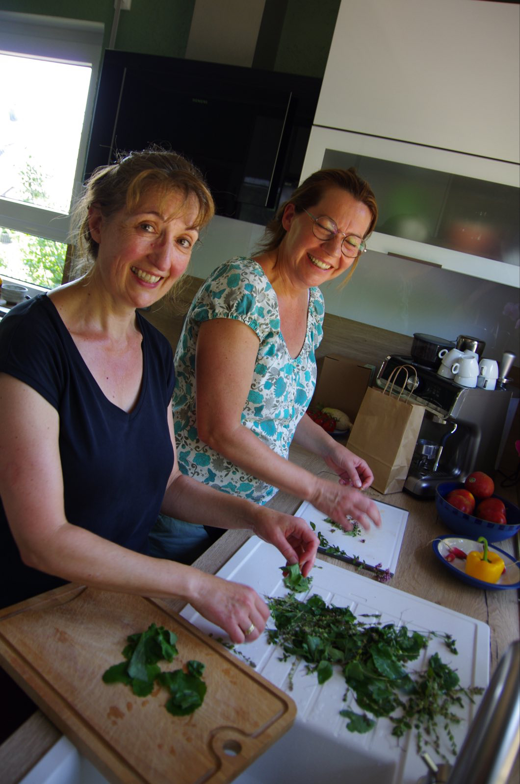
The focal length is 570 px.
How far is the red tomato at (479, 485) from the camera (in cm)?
146.5
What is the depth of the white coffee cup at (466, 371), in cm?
177.1
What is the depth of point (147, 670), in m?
0.720
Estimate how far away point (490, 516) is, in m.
1.362
